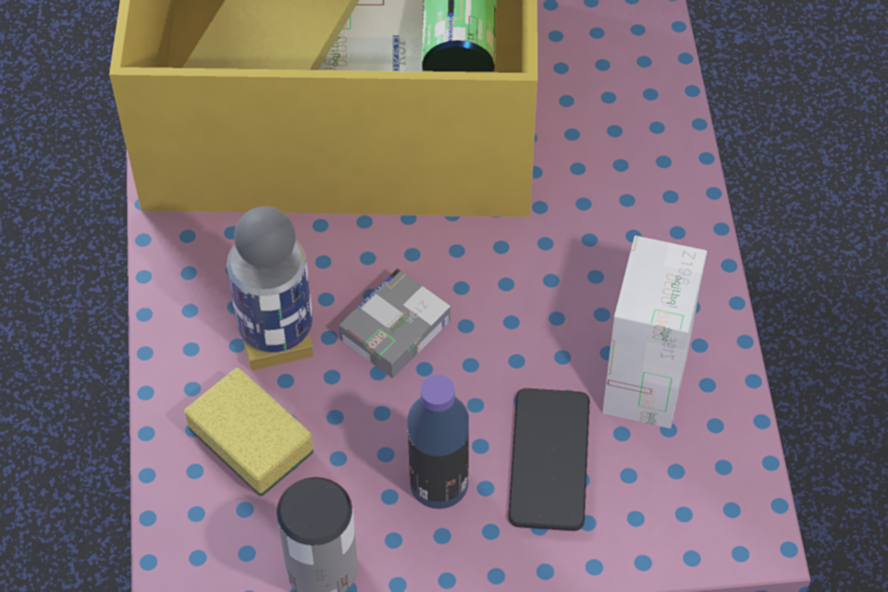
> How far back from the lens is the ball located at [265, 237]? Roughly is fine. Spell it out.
One hundred eighty centimetres.
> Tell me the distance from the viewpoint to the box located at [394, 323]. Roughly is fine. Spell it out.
One hundred ninety-three centimetres.
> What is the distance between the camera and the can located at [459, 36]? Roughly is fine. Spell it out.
One hundred ninety-eight centimetres.
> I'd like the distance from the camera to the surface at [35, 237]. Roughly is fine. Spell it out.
Three hundred twelve centimetres.
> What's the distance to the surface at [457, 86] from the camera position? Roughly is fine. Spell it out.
One hundred eighty-six centimetres.
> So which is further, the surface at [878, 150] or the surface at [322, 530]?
The surface at [878, 150].
